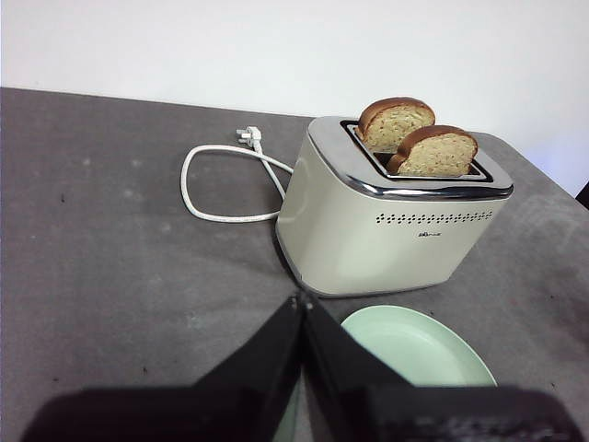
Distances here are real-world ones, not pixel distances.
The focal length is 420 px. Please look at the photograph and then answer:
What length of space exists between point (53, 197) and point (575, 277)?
81.7cm

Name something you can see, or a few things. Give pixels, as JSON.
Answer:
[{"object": "white cord", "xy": [185, 184]}]

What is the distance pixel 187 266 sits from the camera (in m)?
0.50

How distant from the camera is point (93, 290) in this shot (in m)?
0.44

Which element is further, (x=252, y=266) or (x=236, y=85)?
(x=236, y=85)

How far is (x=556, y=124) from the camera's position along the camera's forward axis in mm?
1265

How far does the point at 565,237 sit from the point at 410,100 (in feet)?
1.80

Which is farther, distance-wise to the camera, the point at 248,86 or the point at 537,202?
the point at 537,202

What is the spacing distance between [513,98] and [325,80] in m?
0.56

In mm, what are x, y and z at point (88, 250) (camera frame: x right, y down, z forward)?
(-242, 34, 477)

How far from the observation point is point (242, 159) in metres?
0.71

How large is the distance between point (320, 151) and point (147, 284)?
9.46 inches

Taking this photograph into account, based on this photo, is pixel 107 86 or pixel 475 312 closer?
pixel 475 312

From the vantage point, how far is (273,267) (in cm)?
53.8

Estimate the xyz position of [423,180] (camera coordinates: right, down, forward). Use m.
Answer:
(0.130, -0.044, 0.444)

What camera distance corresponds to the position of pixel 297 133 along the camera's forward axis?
844 mm

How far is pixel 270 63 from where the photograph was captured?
0.81 m

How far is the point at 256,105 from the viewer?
0.86 meters
